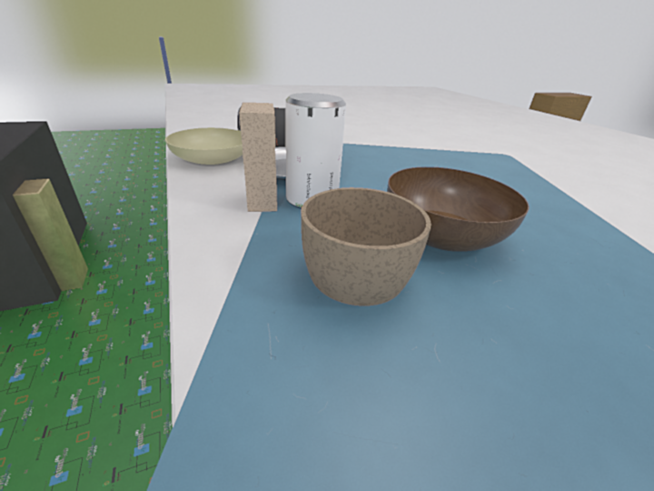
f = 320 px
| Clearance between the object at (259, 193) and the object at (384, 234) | 4 inches |
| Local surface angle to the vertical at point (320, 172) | 0 deg |
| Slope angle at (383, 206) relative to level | 88 deg |
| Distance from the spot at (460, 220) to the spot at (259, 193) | 8 inches |
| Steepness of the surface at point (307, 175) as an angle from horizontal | 90 deg |
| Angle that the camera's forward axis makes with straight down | 57 deg |
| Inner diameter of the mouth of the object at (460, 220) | 5 inches |
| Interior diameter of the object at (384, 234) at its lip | 4 inches |
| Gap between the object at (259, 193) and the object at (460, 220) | 5 inches |
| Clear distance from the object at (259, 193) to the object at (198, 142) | 3 inches |
